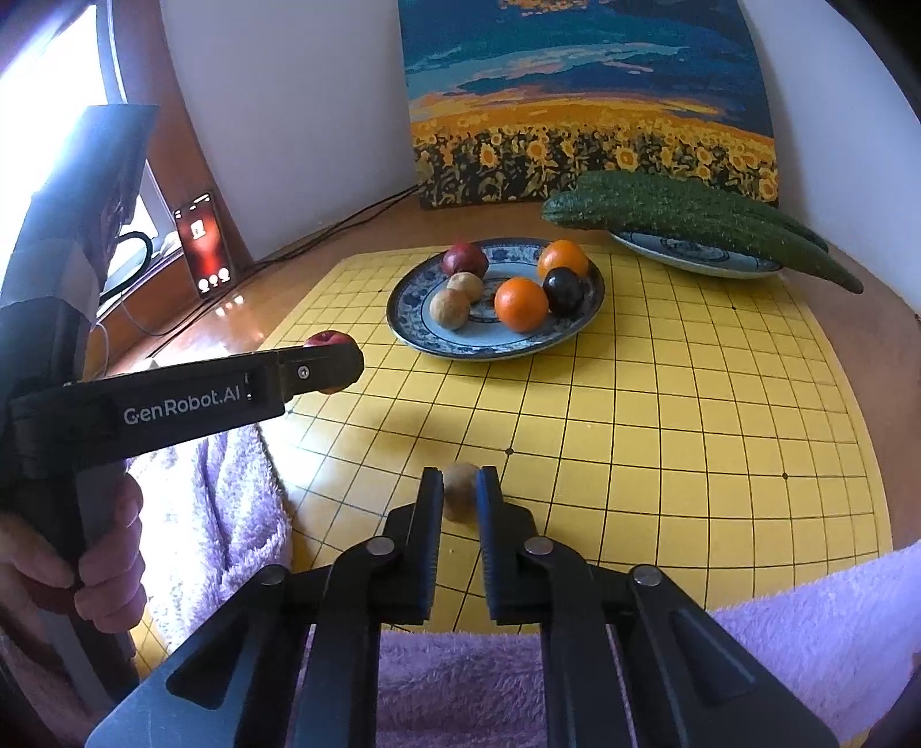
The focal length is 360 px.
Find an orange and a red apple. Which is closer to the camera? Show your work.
Orange: pixel (519, 302), depth ~ 19.1 cm
Red apple: pixel (465, 258), depth ~ 23.8 cm
Depths: 19.1 < 23.8
Closer: orange
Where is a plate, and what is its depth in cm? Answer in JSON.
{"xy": [484, 339], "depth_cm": 21.2}
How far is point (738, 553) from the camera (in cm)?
9.9
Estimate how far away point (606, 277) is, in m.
0.242
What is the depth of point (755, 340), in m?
0.170
